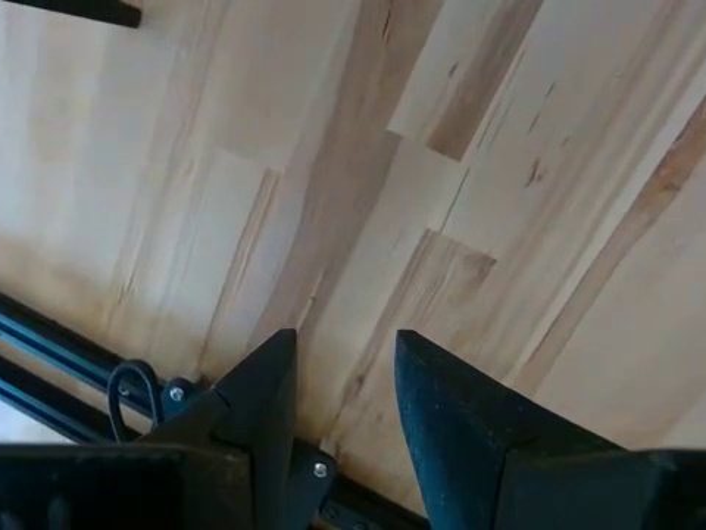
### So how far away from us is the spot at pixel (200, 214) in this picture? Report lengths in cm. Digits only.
29.6

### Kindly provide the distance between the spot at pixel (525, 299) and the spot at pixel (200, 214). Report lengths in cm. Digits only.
20.2

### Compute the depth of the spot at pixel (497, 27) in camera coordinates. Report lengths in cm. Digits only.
24.7

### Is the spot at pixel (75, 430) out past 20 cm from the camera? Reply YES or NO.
YES

